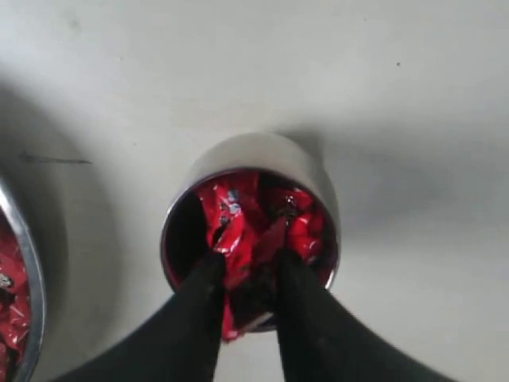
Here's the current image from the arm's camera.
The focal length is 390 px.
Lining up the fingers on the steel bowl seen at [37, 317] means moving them 0.112 metres left and 0.072 metres down.
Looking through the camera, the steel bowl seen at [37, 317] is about 0.209 metres away.
